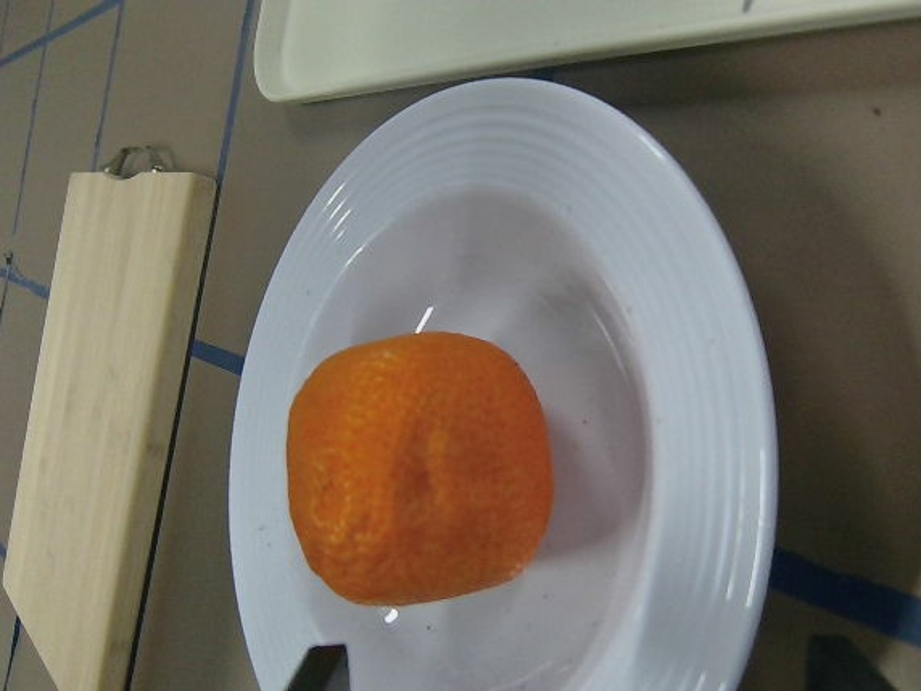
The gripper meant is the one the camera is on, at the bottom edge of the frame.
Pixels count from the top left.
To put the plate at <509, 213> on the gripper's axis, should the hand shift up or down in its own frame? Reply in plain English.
In the gripper's own frame, pointing straight at the plate at <509, 213> requires the gripper to move up.
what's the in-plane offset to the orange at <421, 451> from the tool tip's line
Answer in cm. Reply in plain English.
Depth aside, aligning with the orange at <421, 451> needs a move of 3.5 centimetres left and 4.3 centimetres up.
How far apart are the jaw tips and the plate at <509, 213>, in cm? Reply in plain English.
Right now, the plate at <509, 213> is 12.1 centimetres from the gripper tips.
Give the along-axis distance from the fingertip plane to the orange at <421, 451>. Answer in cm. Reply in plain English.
Ignoring sideways offset, the orange at <421, 451> is ahead of the fingertips along the gripper's axis by 1.6 centimetres.
